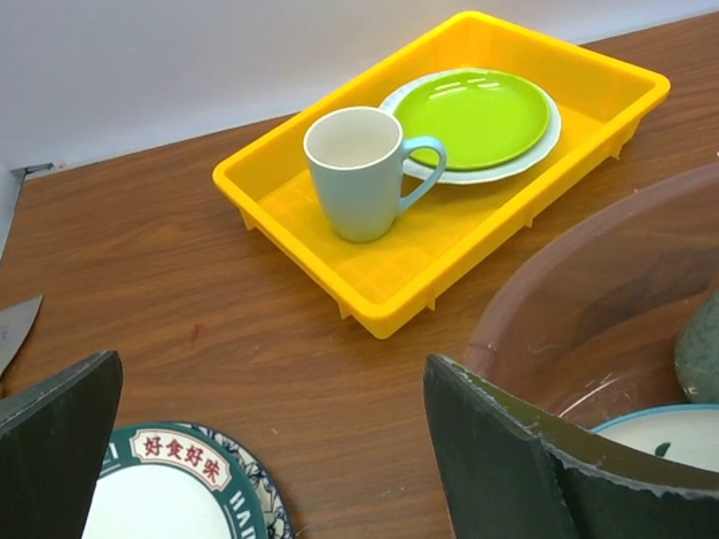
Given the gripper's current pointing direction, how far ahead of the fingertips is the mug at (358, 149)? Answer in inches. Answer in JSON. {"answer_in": 12.5}
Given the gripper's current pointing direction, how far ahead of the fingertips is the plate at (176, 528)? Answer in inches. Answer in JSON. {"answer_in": 1.3}
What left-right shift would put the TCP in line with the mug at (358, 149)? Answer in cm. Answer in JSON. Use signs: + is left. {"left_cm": -6.3}
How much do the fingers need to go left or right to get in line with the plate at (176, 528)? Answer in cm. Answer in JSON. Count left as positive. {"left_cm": 7.8}
